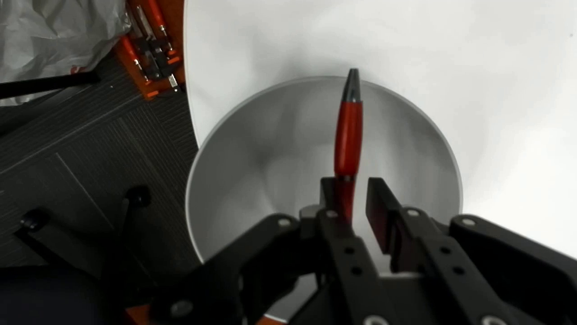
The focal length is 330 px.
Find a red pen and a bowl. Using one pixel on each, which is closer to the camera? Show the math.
Red pen: pixel (348, 135), depth: about 16.7 cm
Bowl: pixel (240, 174), depth: about 24.2 cm
Depths: 16.7 < 24.2
Closer: red pen
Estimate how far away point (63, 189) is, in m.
1.102
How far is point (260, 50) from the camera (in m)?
0.240
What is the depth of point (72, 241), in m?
1.167
